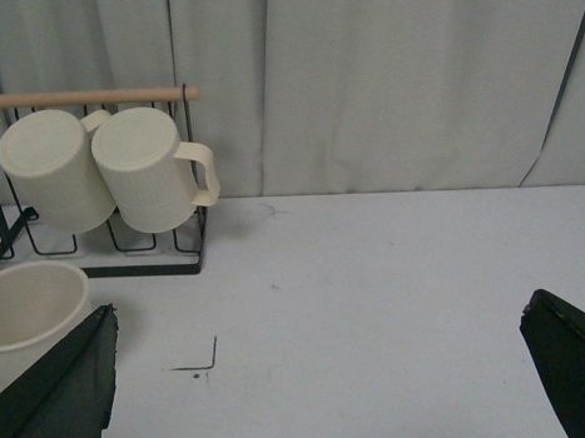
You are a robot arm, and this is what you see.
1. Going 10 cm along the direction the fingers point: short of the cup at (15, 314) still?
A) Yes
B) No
A
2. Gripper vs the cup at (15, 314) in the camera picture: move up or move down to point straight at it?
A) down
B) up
A
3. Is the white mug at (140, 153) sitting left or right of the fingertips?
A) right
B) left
B
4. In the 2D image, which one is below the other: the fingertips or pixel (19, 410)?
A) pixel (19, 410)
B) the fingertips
A
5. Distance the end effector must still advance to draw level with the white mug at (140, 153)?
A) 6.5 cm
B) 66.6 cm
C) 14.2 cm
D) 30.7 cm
D
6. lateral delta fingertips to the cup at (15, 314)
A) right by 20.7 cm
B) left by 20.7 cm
B
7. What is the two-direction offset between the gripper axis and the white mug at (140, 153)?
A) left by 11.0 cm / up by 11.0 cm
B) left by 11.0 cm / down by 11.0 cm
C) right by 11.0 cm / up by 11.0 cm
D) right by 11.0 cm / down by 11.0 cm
B
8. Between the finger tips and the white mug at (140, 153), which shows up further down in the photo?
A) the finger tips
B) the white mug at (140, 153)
A
